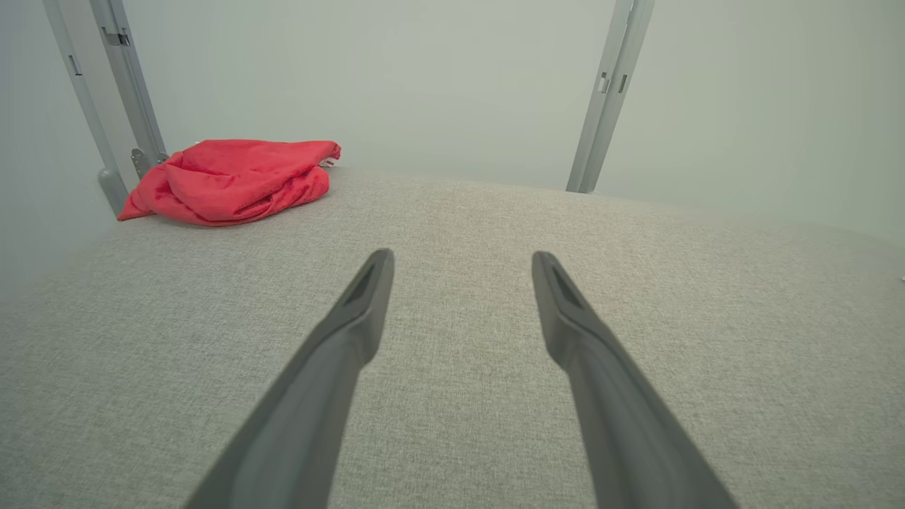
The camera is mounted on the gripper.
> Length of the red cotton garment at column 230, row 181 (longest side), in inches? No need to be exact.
My estimate is 7 in.
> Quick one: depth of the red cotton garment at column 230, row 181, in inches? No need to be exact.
14 in, roughly.
